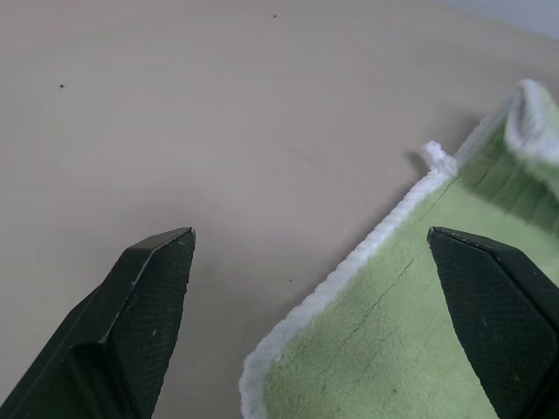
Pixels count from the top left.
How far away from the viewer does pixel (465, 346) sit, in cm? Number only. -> 8
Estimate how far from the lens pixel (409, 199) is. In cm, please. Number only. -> 22
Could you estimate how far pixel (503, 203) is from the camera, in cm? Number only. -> 22
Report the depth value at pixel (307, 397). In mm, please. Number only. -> 134
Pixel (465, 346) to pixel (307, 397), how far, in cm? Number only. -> 7
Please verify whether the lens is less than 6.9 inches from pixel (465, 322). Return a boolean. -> True
